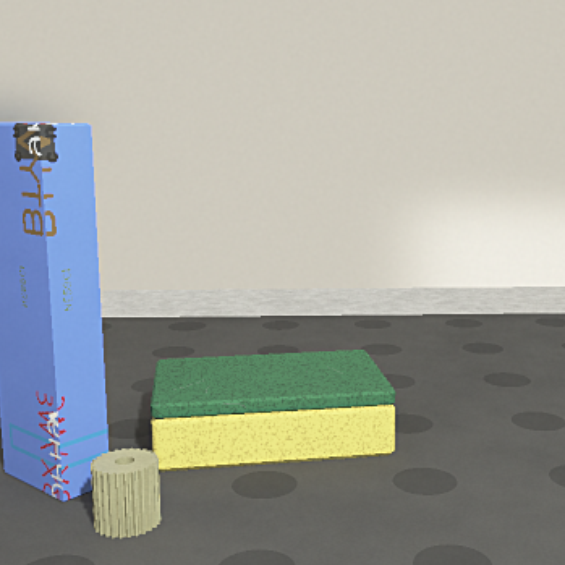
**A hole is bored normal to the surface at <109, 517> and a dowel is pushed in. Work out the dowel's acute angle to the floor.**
About 1°

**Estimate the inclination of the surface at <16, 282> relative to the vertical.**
About 0°

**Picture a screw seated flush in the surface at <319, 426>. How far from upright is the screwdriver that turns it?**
About 90°

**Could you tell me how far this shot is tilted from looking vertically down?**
About 79°

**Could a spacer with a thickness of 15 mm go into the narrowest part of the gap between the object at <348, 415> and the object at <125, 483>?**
Yes

